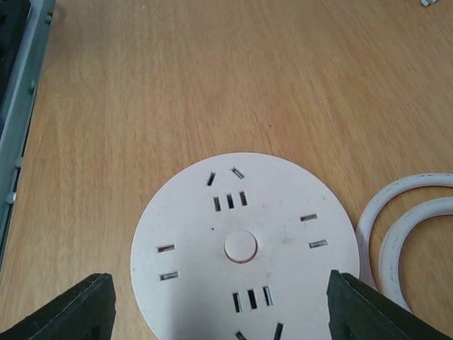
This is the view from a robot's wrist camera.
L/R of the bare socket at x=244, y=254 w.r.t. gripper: Right
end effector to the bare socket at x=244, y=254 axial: 3.7 centimetres
